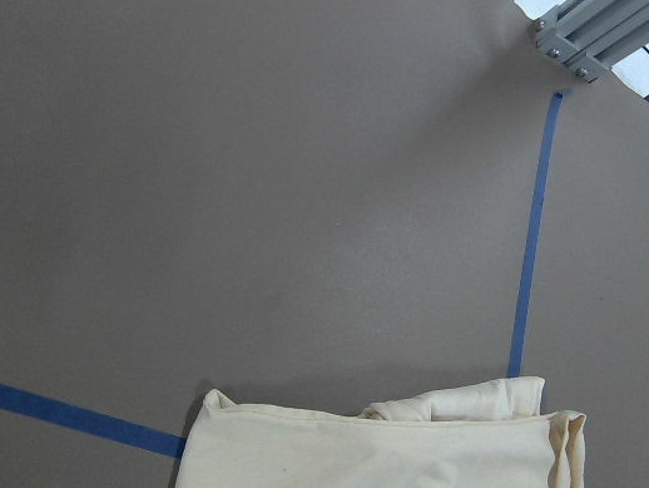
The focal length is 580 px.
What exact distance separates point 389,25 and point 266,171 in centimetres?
15.9

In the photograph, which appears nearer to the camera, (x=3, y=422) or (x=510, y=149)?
(x=3, y=422)

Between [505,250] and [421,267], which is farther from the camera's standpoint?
[505,250]

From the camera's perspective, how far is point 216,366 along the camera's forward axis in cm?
31.2

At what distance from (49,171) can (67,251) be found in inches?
1.70

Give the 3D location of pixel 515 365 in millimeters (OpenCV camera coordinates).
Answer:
(130, 83, 391)

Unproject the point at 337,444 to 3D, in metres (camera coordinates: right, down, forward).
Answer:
(0.007, 0.111, 0.321)

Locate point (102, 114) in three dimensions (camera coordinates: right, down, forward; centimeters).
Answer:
(-12.0, -7.0, 32.4)

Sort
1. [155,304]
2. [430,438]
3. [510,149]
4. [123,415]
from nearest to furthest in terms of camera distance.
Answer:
[123,415], [155,304], [430,438], [510,149]

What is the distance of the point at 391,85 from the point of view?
413 mm

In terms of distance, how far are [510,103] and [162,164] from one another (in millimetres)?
278

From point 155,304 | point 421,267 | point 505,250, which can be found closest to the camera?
point 155,304

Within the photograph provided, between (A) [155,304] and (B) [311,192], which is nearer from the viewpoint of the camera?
(A) [155,304]

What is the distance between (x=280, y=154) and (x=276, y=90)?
4.3 centimetres

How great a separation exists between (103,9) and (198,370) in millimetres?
211

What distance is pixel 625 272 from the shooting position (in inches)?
18.20

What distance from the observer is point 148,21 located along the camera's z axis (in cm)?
34.9

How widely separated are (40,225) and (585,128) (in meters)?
0.42

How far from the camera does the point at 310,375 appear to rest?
1.086 ft

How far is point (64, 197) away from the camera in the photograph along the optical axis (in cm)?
30.4

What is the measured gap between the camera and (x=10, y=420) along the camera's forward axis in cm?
26.9

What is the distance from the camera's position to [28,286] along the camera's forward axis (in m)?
0.29

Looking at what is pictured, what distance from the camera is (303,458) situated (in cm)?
31.0
